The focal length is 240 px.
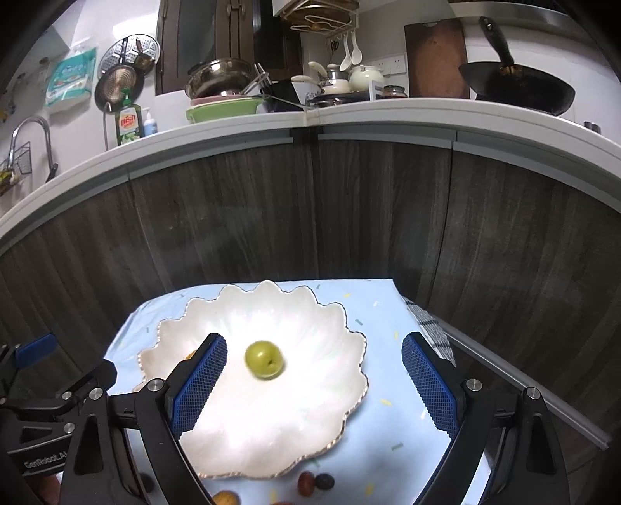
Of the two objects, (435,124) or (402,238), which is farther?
(402,238)

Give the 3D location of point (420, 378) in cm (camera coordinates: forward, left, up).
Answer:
(8.7, -4.5, -4.7)

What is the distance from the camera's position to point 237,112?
2.184 ft

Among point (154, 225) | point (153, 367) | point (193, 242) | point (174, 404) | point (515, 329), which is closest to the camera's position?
point (174, 404)

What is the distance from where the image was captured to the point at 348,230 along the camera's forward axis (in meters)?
0.564

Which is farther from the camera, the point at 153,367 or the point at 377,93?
the point at 377,93

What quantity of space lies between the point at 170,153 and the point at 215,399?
0.460 m

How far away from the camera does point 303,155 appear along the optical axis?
57.0cm

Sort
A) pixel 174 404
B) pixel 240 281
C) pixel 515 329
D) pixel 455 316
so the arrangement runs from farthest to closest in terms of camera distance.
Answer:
pixel 240 281 > pixel 455 316 > pixel 515 329 > pixel 174 404

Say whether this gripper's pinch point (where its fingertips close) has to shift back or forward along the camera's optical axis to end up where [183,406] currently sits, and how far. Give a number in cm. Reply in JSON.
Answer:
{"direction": "back", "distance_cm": 6.6}

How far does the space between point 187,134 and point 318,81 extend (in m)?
0.842

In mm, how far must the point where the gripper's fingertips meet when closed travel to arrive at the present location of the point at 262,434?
185

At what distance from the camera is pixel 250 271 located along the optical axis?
624 millimetres

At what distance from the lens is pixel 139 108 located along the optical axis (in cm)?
56.3

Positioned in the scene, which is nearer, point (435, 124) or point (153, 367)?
point (153, 367)

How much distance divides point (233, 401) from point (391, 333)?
0.244m

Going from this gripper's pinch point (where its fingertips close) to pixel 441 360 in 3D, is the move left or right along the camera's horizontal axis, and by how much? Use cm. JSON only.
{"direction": "right", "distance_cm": 5.0}

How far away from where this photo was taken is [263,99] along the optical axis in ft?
2.209

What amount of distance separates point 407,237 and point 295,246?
344mm

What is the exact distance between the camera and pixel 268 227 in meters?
0.603

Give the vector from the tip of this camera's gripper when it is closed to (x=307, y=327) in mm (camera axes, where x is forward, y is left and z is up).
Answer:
(203, 11, -48)

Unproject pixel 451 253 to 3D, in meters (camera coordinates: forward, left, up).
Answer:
(0.351, -0.228, 0.024)

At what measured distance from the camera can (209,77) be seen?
57.8cm

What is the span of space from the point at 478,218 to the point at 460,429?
0.335m

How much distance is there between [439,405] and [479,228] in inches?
12.62

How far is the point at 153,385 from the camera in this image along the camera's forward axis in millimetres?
64

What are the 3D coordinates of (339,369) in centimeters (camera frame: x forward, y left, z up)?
(27.0, -3.1, -12.3)
